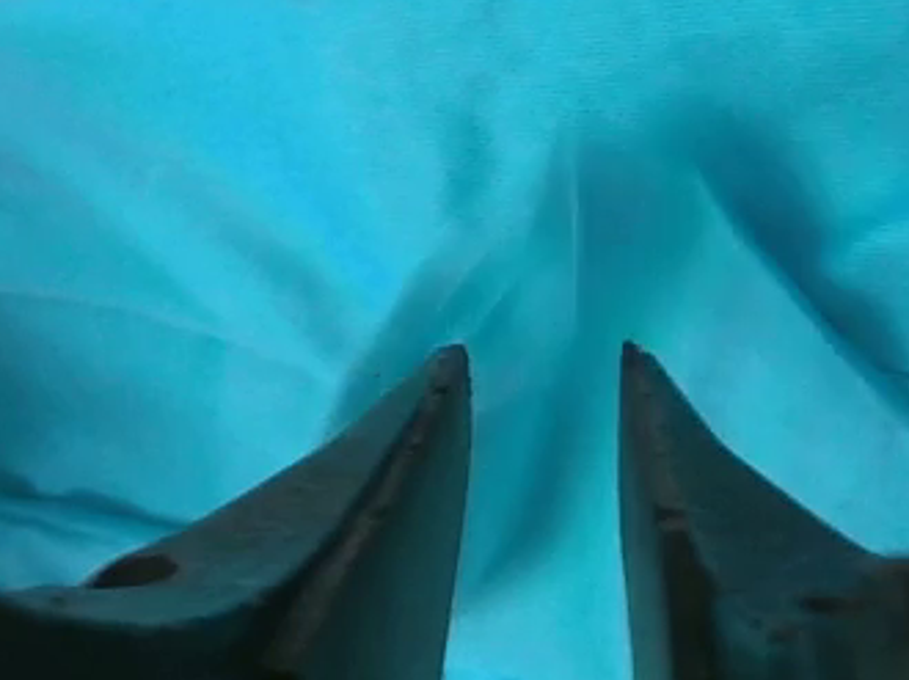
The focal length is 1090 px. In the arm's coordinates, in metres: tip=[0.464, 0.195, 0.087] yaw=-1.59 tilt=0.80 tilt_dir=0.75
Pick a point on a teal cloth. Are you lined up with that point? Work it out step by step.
Teal cloth: pixel (588, 218)
Going straight down, the gripper lands at: (746, 253)
Gap right in the picture ≈ -0.033 m
Gap up in the picture ≈ 0.001 m
Picture right, in the arm's axes = (cos(yaw), sin(yaw)) = (cos(-1.59), sin(-1.59)) = (-0.019, -1.000)
Picture up, in the arm's axes = (-sin(yaw), cos(yaw)) = (1.000, -0.019)
Move = gap right × picture right + gap up × picture up = -0.033 × (-0.019, -1.000) + 0.001 × (1.000, -0.019) = (0.002, 0.033) m
New position = tip + move = (0.464, 0.195) + (0.002, 0.033) = (0.466, 0.228) m
Distance to move = √(0.002² + 0.033²) = 0.033 m
Lined up (within 0.02 m)? 0.033 ≥ 0.02, so no
